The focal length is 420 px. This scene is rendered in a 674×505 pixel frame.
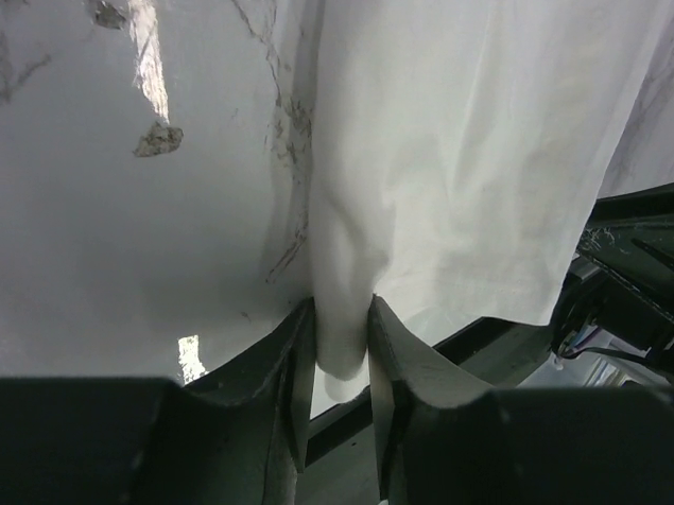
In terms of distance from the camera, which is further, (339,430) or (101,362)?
(339,430)

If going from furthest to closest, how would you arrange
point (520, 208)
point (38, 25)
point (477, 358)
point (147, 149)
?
point (477, 358) > point (520, 208) > point (147, 149) > point (38, 25)

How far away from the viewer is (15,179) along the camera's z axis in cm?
7.7

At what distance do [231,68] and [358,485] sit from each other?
25.7cm

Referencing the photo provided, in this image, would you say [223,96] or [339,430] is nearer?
[223,96]

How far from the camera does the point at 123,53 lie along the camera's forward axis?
0.258 feet

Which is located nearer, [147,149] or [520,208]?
[147,149]

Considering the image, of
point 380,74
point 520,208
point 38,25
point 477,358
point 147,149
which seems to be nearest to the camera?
point 38,25

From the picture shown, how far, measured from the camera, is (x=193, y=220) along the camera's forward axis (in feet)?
0.344

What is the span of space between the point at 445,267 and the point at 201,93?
0.409 feet

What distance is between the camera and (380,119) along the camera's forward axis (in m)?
0.118

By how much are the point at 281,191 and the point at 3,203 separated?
0.204 feet

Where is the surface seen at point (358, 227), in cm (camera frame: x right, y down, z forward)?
(0.6, -0.8, 12.7)

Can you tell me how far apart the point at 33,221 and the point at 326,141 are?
2.72 inches

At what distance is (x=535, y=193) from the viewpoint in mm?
173

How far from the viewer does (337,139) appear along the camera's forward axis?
11.2cm

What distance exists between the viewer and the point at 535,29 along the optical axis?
0.450 ft

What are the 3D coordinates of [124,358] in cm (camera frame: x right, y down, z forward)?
(-5.7, 2.8, 11.2)

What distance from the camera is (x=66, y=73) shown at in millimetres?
75

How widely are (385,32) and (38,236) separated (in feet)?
0.301

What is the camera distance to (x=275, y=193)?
11.7 centimetres

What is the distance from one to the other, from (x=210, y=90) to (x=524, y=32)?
0.350 feet

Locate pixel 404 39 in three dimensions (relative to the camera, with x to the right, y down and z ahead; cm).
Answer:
(1.8, -5.6, 10.9)
